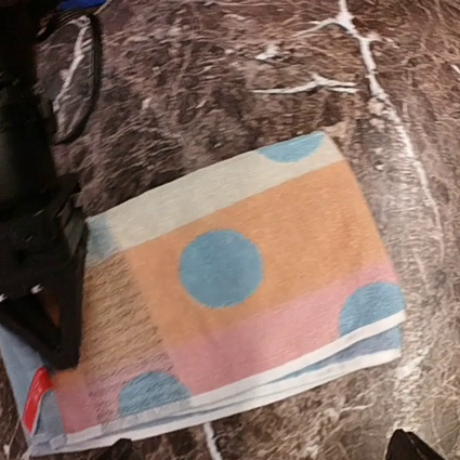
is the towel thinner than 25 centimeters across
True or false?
true

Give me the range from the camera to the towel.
~21.0 centimeters

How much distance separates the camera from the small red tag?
~19.3 centimeters

